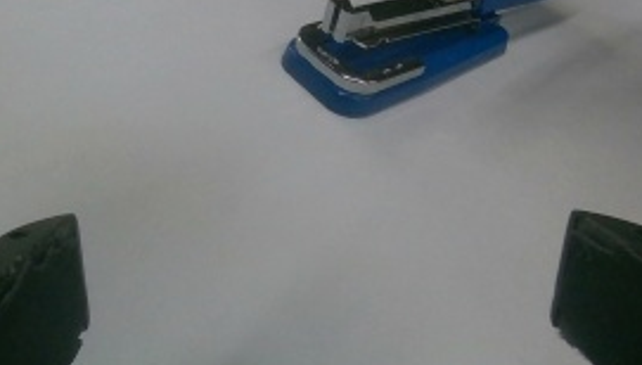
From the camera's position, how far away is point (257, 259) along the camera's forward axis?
0.177 meters

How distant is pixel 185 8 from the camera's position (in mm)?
278

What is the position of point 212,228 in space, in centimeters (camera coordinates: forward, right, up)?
(18.2, -3.9, -1.7)

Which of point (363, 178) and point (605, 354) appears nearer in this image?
point (605, 354)

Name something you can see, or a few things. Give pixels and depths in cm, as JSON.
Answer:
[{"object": "stapler", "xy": [411, 34], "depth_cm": 25.5}]

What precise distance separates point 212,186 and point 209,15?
12.5 cm

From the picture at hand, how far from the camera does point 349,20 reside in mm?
230

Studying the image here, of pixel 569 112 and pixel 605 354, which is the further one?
pixel 569 112

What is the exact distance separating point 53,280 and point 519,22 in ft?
1.112

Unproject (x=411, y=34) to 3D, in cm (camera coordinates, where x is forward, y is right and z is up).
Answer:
(25.5, 4.2, 7.1)

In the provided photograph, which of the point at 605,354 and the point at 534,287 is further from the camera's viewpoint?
the point at 534,287

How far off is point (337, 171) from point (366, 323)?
69 millimetres

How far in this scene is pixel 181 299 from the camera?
160 mm

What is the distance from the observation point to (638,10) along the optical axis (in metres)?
0.396

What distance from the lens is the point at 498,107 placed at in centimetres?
27.3

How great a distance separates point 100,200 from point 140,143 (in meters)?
0.033

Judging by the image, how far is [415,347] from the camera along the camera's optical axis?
168mm

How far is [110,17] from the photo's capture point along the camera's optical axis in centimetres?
25.8
